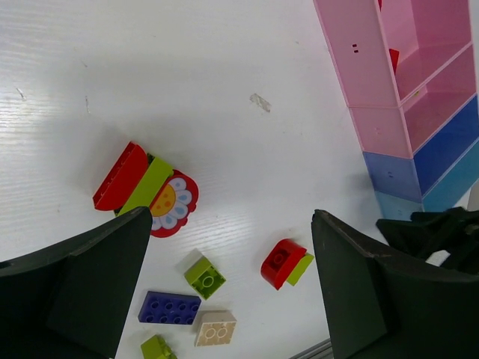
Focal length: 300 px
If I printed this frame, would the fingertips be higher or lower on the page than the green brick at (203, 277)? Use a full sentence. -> In the frame, the fingertips appear higher than the green brick at (203, 277).
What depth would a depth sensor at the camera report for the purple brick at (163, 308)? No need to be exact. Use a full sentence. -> The purple brick at (163, 308) lies at roughly 12 inches from the camera.
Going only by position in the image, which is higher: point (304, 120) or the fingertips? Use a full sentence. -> Point (304, 120) is higher in the image.
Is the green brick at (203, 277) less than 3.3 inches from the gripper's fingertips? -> No.
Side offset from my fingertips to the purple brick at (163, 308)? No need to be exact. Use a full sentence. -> The arm's lateral step to align the jaws with the purple brick at (163, 308) is 3 inches left.
